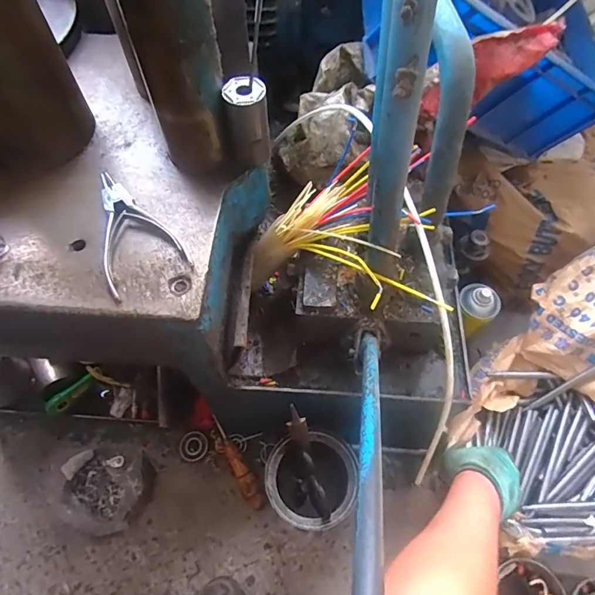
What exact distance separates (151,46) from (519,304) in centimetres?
75.4

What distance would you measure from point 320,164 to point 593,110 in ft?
1.419

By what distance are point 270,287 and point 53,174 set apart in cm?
27.2

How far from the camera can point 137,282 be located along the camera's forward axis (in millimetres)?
362

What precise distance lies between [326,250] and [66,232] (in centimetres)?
24.5

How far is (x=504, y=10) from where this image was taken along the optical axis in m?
0.536

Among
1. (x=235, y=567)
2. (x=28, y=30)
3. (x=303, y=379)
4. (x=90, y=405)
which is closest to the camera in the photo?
(x=28, y=30)

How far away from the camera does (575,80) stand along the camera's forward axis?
0.573 metres

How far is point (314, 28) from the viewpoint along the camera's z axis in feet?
2.121

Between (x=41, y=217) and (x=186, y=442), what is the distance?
1.446 feet

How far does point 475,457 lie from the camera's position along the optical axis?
1.778 feet

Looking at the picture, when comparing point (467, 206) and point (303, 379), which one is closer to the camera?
point (303, 379)

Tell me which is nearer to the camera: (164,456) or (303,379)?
(303,379)

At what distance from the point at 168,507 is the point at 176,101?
592 mm

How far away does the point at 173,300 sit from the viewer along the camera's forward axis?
13.93 inches

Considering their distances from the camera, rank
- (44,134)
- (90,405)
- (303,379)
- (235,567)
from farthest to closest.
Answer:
1. (90,405)
2. (235,567)
3. (303,379)
4. (44,134)

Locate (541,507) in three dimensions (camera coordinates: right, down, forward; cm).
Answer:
(33.6, 28.8, 59.0)

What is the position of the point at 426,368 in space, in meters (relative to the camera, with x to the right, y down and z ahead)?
(0.157, 0.086, 0.522)

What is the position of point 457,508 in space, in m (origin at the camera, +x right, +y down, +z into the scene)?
(0.166, 0.219, 0.445)

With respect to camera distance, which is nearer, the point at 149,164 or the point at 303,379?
the point at 149,164

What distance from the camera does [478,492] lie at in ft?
1.539

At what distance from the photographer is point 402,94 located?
271mm

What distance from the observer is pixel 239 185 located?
42.3cm
